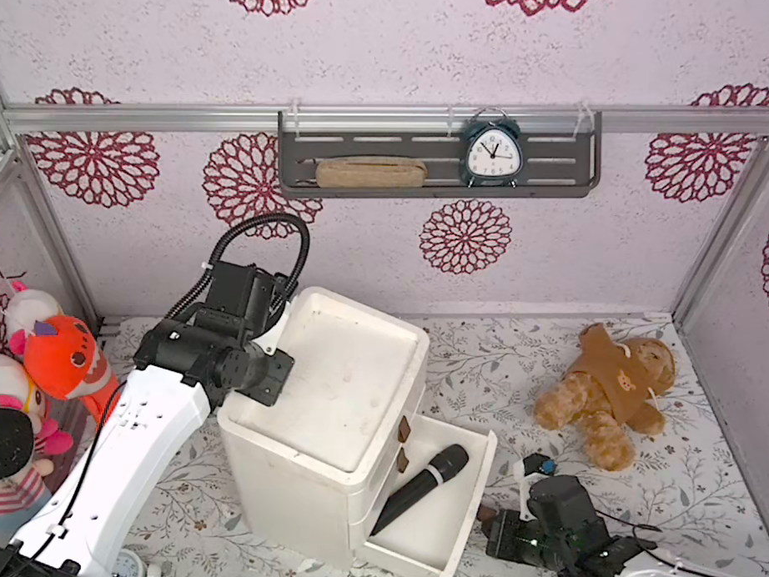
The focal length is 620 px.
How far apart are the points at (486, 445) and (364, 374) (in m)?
0.25
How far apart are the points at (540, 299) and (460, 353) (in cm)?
22.0
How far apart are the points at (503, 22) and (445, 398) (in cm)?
59.0
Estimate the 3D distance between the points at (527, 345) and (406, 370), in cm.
45.3
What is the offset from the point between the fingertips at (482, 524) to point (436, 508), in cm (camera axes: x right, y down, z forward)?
-6.0, -1.1, 6.5
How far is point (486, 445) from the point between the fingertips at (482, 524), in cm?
12.3
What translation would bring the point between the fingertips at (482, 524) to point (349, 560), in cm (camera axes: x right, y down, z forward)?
-19.6, 5.2, -0.3
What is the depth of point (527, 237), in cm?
114.9
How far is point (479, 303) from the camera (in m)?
1.27
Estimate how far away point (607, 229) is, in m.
1.14
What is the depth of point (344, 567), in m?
0.91
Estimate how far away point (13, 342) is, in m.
0.94
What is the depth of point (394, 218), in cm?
111.6
